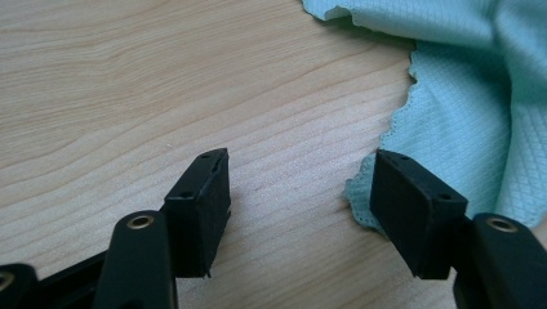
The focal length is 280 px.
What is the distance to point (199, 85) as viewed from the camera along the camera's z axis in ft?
0.461

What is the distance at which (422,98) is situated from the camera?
0.119 m

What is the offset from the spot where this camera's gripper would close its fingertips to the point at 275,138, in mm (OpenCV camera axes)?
(-9, -15, 11)

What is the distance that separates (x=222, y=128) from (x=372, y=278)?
0.085 m

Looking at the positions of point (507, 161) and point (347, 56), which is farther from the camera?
point (347, 56)

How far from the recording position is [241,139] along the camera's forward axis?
124mm

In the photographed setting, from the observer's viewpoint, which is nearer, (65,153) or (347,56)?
(65,153)

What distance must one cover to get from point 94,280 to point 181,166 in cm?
5.9

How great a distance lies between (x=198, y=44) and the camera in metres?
0.157

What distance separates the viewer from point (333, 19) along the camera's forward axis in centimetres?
16.8

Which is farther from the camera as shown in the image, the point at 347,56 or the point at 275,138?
the point at 347,56

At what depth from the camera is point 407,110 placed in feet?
0.371

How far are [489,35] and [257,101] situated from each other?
120 mm

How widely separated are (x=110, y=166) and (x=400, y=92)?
138mm

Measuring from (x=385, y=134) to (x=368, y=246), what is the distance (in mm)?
42

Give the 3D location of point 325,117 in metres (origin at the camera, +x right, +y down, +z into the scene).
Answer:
(0.024, -0.017, 0.130)

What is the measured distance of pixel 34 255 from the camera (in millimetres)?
99

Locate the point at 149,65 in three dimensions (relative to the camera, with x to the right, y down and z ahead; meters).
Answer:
(-0.066, -0.048, 0.148)

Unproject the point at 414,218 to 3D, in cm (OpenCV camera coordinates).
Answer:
(3.6, 1.6, 7.1)

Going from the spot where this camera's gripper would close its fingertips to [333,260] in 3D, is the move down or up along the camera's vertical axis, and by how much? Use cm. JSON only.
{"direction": "down", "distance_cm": 3.0}

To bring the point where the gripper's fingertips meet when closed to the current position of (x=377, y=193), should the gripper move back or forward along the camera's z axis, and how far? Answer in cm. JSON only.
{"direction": "back", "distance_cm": 2.4}

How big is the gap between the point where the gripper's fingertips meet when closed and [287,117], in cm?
3.0

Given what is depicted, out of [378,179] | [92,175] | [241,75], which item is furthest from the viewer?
[241,75]

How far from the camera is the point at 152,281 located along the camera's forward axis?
50mm

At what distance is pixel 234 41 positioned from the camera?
15.8cm

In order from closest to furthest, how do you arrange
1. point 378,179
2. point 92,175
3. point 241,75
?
1. point 378,179
2. point 92,175
3. point 241,75

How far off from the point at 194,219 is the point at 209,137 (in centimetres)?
6.3
